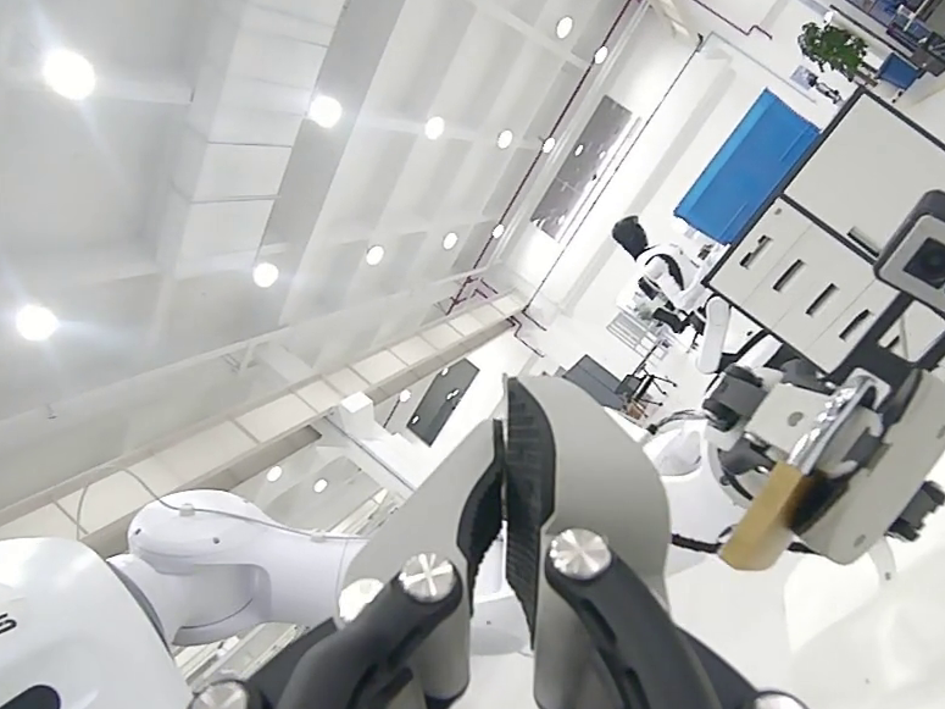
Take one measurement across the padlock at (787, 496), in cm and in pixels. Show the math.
Physical size: about 6.5 cm
Edge pixels: (741, 568), (868, 373)
Size in pixels = sqrt((868 - 741)^2 + (568 - 373)^2) = 233 px
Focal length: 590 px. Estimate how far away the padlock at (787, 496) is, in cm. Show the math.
Distance = focal length * physical size / size in pixels = 590 * 6.5 / 233 = 16.5 cm
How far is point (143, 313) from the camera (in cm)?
368.2
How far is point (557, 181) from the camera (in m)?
6.13
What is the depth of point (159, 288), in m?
3.66
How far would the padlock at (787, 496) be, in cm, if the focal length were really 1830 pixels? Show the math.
Distance = focal length * physical size / size in pixels = 1830 * 6.5 / 233 = 51.1 cm
